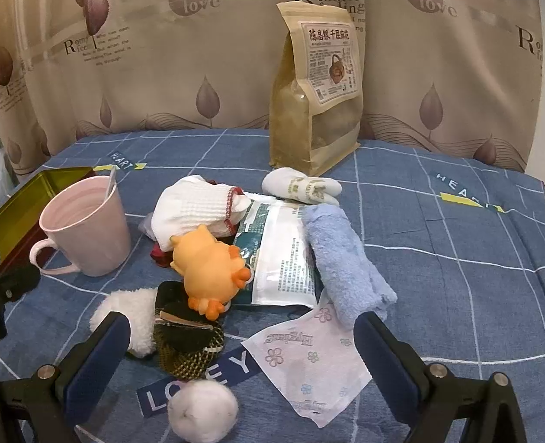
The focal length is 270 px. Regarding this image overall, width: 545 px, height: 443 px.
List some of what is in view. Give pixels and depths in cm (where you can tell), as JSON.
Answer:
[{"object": "flat white packet", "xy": [282, 254], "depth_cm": 22.2}, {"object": "white pom-pom", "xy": [202, 412], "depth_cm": 12.2}, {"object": "white knitted sock", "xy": [191, 208], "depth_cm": 23.4}, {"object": "dark mesh pouch", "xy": [185, 342]}, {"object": "tall kraft-paper food bag", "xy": [317, 90], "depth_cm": 31.0}, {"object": "thin floral tissue sachet", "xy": [308, 361], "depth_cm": 16.1}]

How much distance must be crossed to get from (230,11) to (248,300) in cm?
47.0

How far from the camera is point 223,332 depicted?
19.8 centimetres

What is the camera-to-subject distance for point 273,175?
0.991 ft

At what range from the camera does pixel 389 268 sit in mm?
246

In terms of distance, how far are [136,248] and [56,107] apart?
0.62 metres

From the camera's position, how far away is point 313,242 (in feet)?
0.70

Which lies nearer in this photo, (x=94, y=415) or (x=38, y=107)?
(x=94, y=415)

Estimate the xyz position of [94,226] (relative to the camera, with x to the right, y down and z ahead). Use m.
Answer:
(-0.164, 0.003, 0.206)

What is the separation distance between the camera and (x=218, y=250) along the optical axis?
0.625 ft

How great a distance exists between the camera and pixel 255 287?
0.688ft

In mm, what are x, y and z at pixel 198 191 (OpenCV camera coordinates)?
(-71, -30, 249)

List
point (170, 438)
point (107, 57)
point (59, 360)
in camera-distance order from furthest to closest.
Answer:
point (107, 57), point (59, 360), point (170, 438)

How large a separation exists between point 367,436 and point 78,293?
0.970 ft

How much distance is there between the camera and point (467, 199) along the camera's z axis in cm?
33.6

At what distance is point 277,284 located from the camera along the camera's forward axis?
20.9cm

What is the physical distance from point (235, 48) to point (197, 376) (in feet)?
1.65

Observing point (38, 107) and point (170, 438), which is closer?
point (170, 438)
